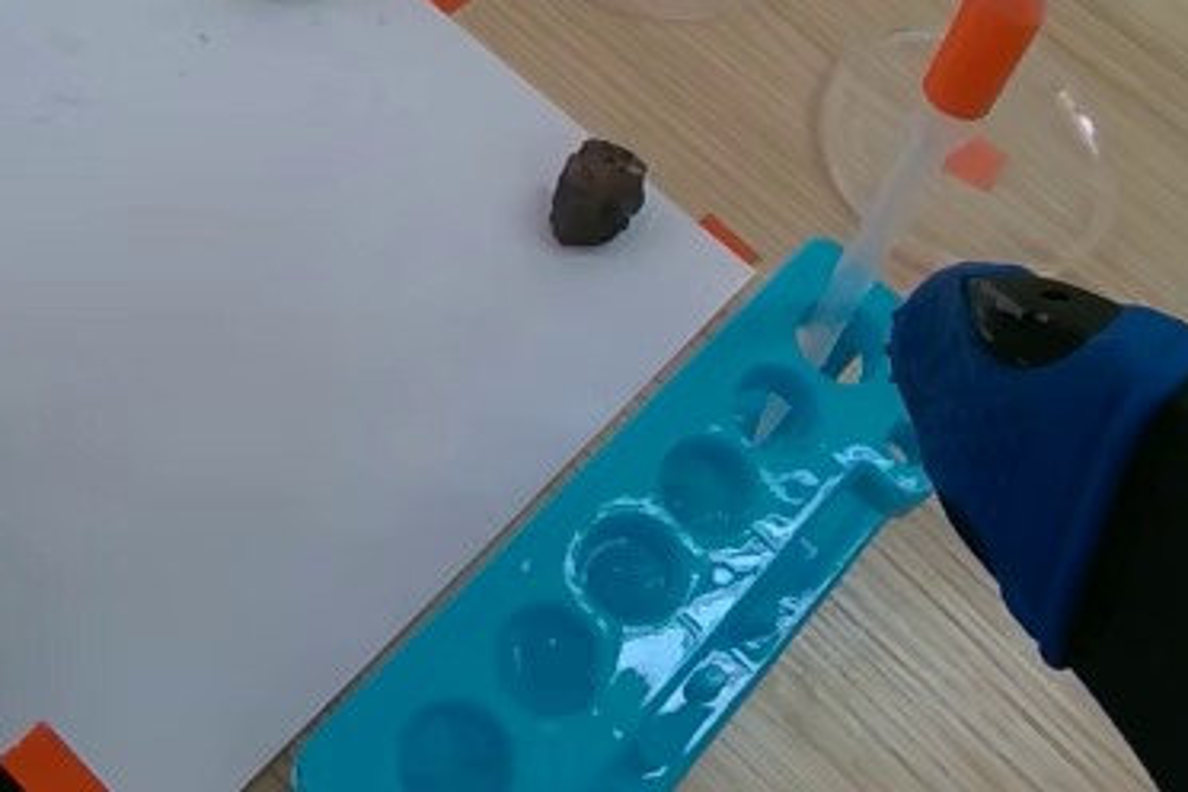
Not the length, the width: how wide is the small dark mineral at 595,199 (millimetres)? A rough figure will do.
Probably around 23 mm.
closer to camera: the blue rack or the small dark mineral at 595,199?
That's the blue rack.
